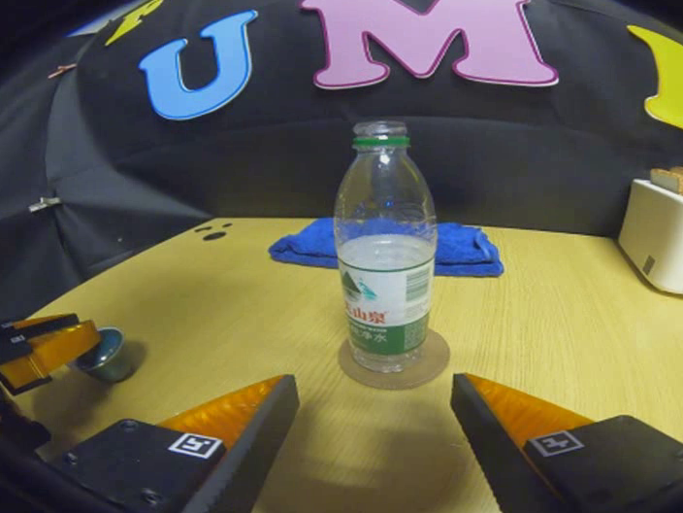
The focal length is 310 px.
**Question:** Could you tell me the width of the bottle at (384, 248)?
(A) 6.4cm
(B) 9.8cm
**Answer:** A

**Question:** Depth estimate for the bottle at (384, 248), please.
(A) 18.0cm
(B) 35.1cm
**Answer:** A

